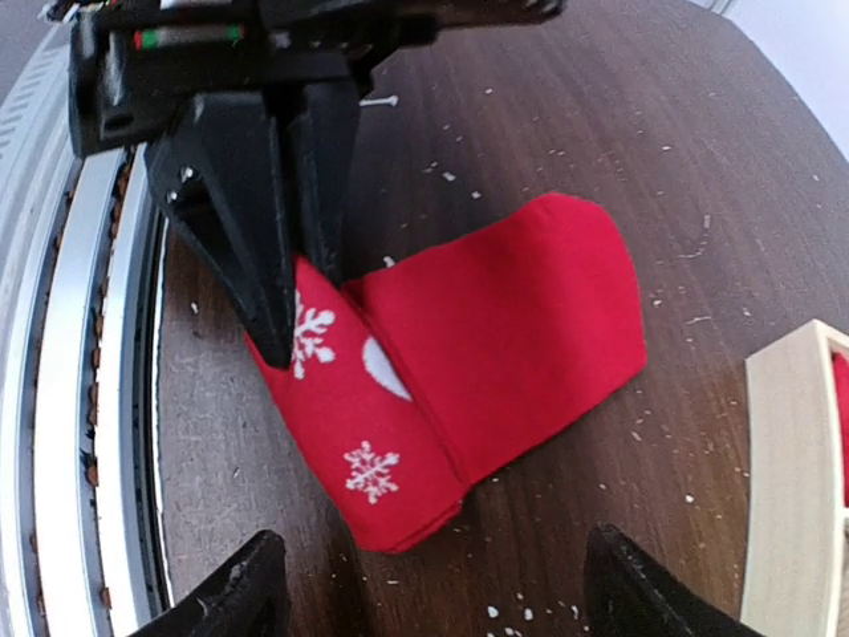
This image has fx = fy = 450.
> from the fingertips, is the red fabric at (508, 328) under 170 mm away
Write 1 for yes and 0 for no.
1
